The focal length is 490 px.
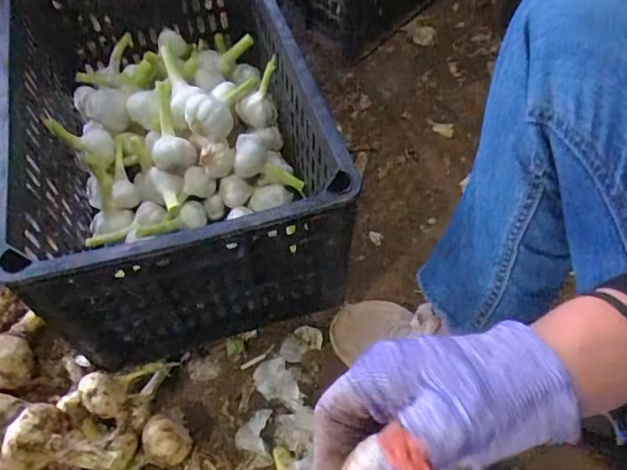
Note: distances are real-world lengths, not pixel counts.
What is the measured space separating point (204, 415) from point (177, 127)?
356 millimetres

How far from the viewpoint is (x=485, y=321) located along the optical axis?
457 millimetres

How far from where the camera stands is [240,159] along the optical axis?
1.896ft

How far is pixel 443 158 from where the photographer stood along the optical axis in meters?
0.748

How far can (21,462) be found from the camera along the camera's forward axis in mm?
476

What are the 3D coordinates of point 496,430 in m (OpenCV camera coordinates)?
(0.076, 0.081, 0.203)

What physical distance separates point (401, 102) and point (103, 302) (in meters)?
0.545

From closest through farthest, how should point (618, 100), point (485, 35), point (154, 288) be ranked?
1. point (618, 100)
2. point (154, 288)
3. point (485, 35)

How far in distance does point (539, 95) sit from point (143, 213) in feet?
1.484

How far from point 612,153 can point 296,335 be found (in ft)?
1.382

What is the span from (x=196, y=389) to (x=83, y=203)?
27.3 cm

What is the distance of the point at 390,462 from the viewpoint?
20.3 cm

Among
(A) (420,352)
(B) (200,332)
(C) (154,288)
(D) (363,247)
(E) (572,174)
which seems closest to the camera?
(A) (420,352)

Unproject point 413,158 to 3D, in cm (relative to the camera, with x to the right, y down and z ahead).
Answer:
(15.1, -11.6, 74.4)

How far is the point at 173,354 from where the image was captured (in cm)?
57.7

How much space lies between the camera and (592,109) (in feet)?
0.972

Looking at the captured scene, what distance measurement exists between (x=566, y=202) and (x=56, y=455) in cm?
51.4

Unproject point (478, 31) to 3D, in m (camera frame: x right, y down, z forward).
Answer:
(0.279, -0.345, 0.830)

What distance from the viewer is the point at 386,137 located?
29.70 inches

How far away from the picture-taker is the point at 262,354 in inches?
24.63

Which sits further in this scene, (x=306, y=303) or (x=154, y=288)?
(x=306, y=303)

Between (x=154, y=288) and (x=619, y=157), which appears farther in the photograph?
(x=154, y=288)

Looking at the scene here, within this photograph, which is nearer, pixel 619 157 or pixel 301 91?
pixel 619 157
